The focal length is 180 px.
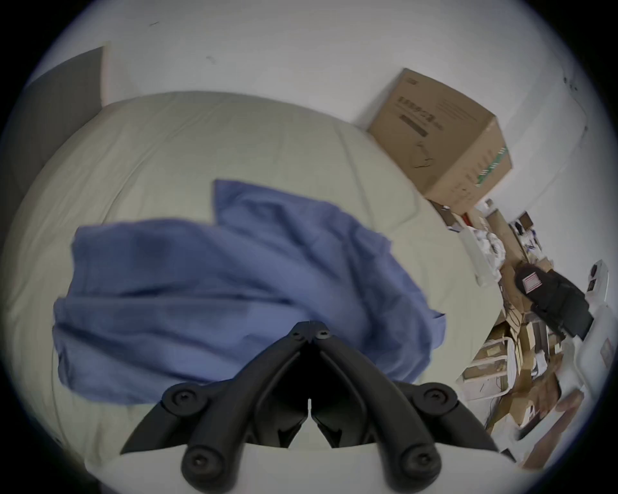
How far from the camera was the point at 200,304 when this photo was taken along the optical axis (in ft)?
0.54

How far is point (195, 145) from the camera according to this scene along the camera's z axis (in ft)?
1.02

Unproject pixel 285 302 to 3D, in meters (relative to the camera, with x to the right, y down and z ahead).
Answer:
(-0.028, 0.066, 0.213)

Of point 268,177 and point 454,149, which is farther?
point 454,149

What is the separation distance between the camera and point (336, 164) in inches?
18.43

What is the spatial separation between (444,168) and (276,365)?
2.698 feet

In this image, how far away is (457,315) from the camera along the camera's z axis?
0.34 meters

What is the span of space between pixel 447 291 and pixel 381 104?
103.9 centimetres

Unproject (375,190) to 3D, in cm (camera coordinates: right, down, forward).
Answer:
(18.0, -15.7, 46.7)

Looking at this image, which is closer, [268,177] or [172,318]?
[172,318]

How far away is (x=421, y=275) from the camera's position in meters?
0.35

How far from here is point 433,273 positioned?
379 millimetres

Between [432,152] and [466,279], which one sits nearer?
[466,279]

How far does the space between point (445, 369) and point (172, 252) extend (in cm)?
49.9

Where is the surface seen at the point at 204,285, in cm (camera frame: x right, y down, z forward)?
(-11.9, 4.3, 18.4)

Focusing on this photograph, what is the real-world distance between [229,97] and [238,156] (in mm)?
519

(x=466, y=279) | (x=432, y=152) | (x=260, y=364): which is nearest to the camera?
(x=260, y=364)

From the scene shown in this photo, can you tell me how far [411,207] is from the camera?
520mm

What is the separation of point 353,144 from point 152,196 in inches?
27.01

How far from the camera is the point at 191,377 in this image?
0.13 metres

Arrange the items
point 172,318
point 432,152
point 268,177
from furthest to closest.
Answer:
1. point 432,152
2. point 268,177
3. point 172,318

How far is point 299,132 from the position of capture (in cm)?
51.8

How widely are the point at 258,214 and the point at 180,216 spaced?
11.7cm
